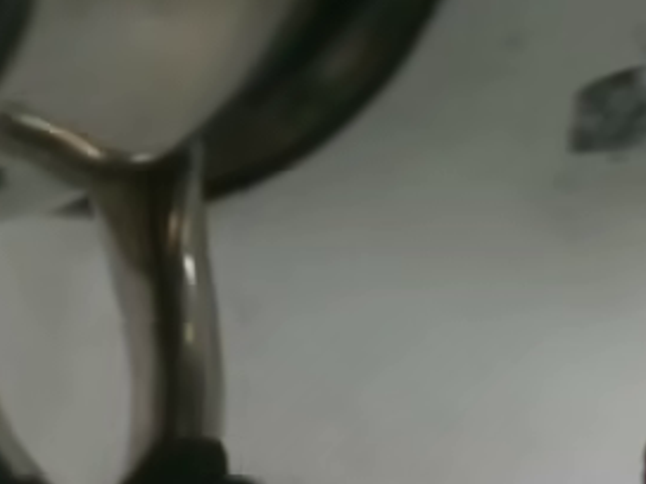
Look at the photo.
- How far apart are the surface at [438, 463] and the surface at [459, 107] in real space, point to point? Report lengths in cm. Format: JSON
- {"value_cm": 4.2}
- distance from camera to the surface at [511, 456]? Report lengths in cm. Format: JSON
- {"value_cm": 17.0}
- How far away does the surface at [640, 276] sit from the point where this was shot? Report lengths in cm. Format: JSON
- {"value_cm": 16.4}
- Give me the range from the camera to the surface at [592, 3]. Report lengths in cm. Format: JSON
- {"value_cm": 15.9}
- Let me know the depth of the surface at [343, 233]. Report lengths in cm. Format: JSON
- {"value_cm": 17.1}
